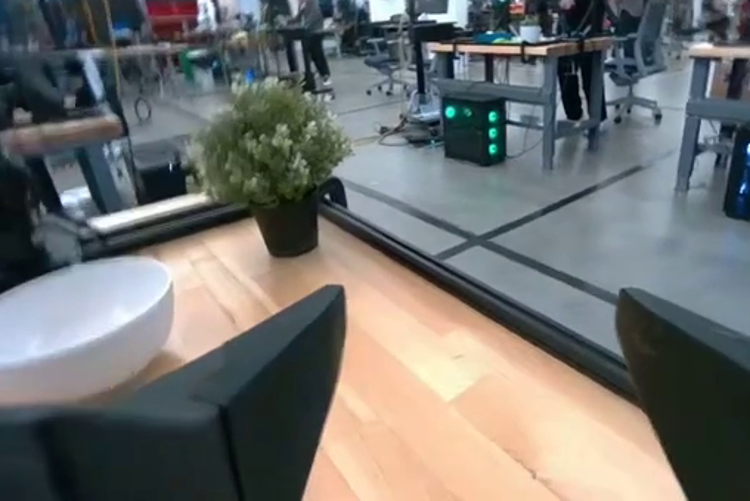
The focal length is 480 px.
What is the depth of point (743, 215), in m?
2.526
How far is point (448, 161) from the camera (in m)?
3.753
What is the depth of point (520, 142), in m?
3.937
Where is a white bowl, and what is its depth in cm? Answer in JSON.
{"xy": [65, 325], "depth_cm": 44.4}
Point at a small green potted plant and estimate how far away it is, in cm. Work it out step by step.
Pixel: (272, 147)
Edges: (241, 203), (327, 112)
Span in the image = sqrt((327 - 241)^2 + (203 - 112)^2) = 125 px
True span: about 14.8 cm
Distance from the camera = focal length * true span / span in the image = 480 * 14.8 / 125 = 56.8 cm
